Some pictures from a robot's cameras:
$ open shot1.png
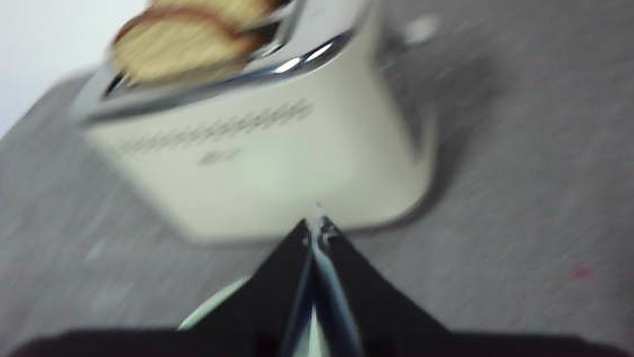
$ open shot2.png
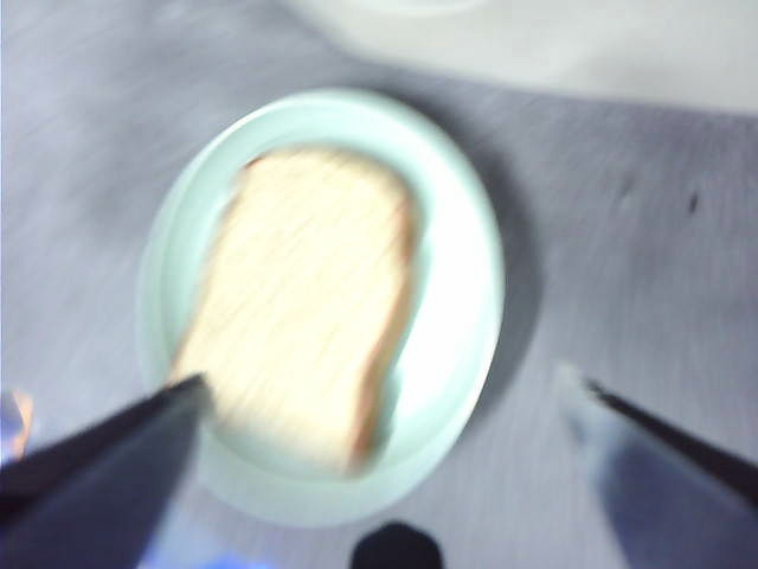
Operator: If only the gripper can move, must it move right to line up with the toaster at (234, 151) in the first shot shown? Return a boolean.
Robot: false
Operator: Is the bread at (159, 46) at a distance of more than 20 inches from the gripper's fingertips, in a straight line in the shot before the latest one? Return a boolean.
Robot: false
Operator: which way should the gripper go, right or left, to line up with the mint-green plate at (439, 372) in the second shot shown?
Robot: right
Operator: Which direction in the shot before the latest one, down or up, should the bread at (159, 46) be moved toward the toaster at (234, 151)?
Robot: down
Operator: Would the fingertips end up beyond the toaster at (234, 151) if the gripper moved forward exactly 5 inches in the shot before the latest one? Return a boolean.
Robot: false
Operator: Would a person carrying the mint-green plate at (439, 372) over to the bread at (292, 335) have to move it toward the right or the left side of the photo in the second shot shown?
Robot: left
